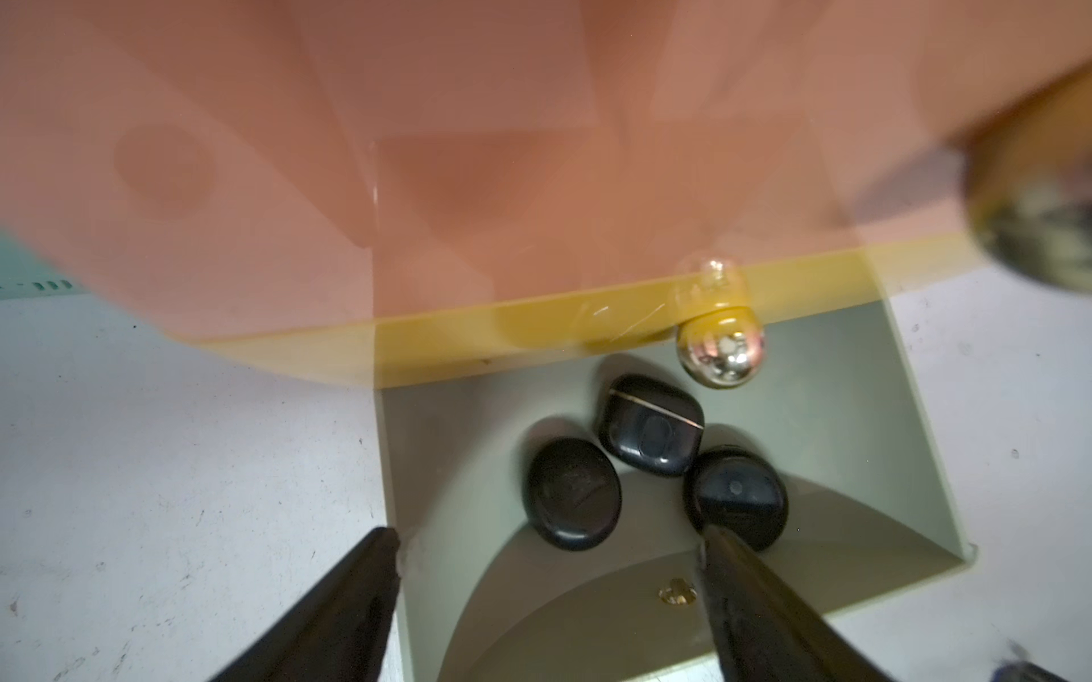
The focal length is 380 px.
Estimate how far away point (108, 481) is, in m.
0.202
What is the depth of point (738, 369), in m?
0.100
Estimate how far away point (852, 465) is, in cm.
19.0
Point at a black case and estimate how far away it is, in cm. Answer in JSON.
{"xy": [654, 420], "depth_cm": 20.0}
